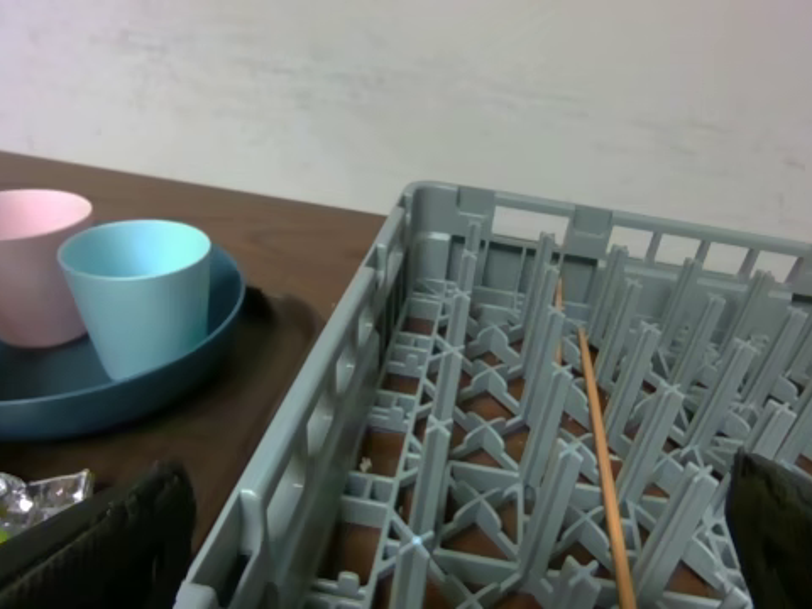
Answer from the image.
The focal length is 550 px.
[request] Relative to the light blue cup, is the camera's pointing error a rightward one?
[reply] yes
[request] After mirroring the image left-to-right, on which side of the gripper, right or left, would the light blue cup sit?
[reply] right
